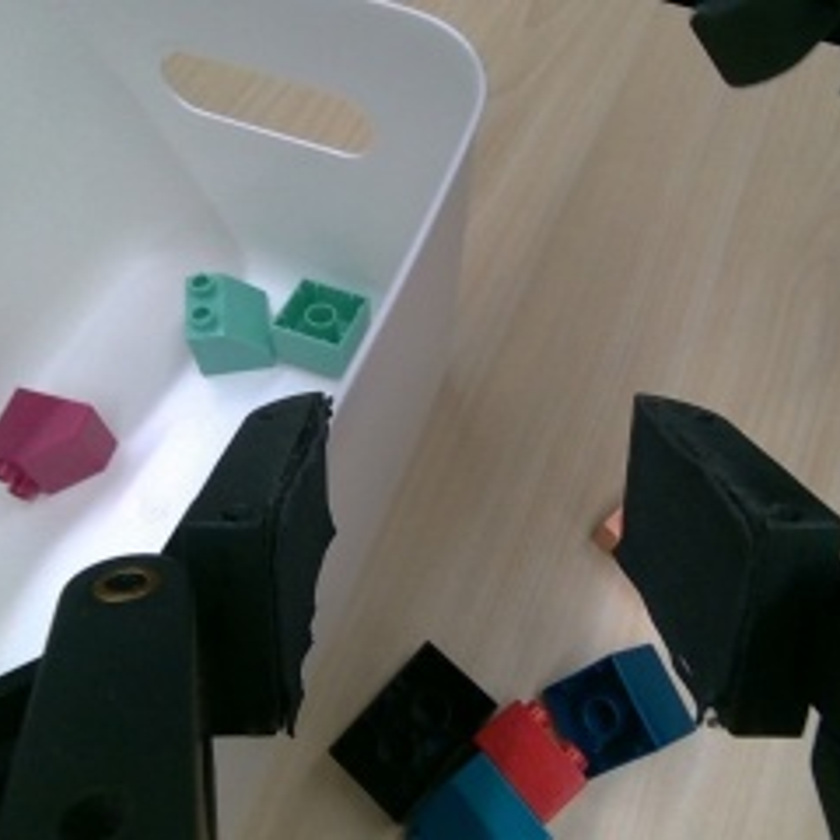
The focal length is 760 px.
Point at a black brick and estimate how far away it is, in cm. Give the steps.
Pixel: (428, 712)
Edge pixels: (362, 785), (466, 681)
Size in the image = √((466 − 362)² + (785 − 681)²) = 147 px
True size ≈ 4.6 cm
Distance = focal length × true size / size in the image = 760 × 4.6 / 147 = 23.8 cm
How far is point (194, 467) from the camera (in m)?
0.31
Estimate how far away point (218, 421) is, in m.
0.32
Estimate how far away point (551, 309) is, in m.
0.35
